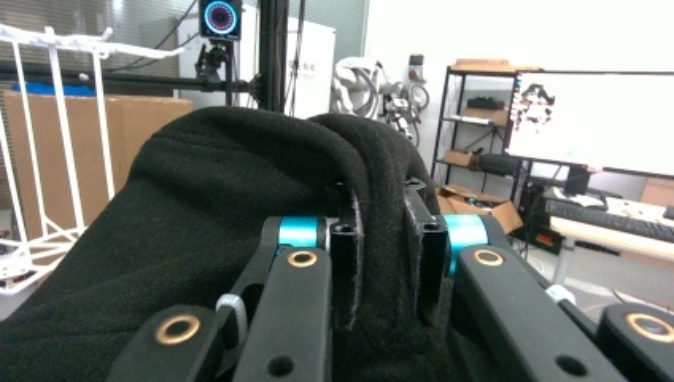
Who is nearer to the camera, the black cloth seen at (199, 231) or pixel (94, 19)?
The black cloth seen at (199, 231) is nearer the lens.
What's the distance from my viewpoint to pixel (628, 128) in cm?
Around 123.3 cm.
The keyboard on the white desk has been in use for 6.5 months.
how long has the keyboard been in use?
The keyboard has been in use for 6.5 months.
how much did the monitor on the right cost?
can't tell from the photo
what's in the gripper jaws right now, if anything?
a fold of black fabric
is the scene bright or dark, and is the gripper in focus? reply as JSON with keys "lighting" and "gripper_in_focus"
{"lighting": "bright", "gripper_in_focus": true}
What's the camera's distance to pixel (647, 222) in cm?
Depth: 114.6 cm.
